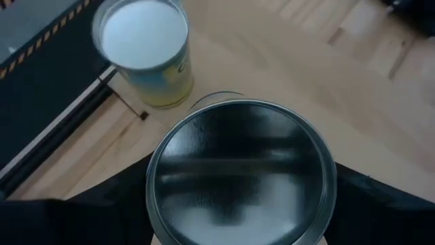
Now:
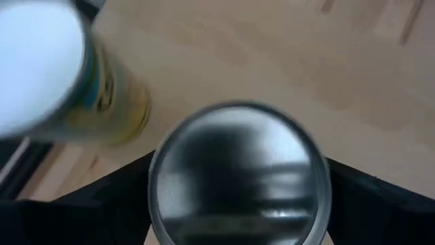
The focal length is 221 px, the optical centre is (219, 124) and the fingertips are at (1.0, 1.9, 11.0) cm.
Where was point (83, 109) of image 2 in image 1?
[174, 69]
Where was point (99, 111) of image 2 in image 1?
[178, 73]
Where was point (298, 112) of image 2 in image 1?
[299, 107]
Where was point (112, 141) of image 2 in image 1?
[159, 102]
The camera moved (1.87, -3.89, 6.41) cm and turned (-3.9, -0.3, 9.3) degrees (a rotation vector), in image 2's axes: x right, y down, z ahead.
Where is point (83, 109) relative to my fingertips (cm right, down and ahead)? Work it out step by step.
Match in image 1: (174, 69)
Lens distortion: small
Without the rotation = (174, 69) rotated by (3.9, 0.3, -9.3) degrees = (165, 61)
Parallax in x = 165 − 83 = 82 px
Pixels from centre = 165 − 219 = -54 px
Depth = (focal length × move right − pixels from centre × move ahead) / parallax = (221 × 1.87 − (-54) × 6.41) / 82 = (413.27 − (-346.14)) / 82 = 759.41 / 82 = 9.3 cm
Right of the camera = (x − centre x) × depth / focal length = (83 − 219) × 9.3 / 221 = -5.7 cm
Down from the camera = (y − centre y) × depth / focal length = (109 − 124) × 9.3 / 221 = -0.6 cm
Offset = (right, down, depth) − fingertips = (-5.7, -0.6, 9.3) − (1.0, 1.9, 11.0) = (-6.7, -2.5, -1.7) cm
Between the fingers? no
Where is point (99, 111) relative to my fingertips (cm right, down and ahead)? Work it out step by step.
Match in image 1: (178, 73)
Lens distortion: small
Without the rotation = (178, 73) rotated by (3.9, 0.3, -9.3) degrees = (169, 64)
Parallax in x = 169 − 99 = 70 px
Pixels from centre = 169 − 219 = -50 px
Depth = (focal length × move right − pixels from centre × move ahead) / parallax = (221 × 1.87 − (-50) × 6.41) / 70 = (413.27 − (-320.5)) / 70 = 733.77 / 70 = 10.5 cm
Right of the camera = (x − centre x) × depth / focal length = (99 − 219) × 10.5 / 221 = -5.7 cm
Down from the camera = (y − centre y) × depth / focal length = (111 − 124) × 10.5 / 221 = -0.6 cm
Offset = (right, down, depth) − fingertips = (-5.7, -0.6, 10.5) − (1.0, 1.9, 11.0) = (-6.7, -2.5, -0.5) cm
Between the fingers? no
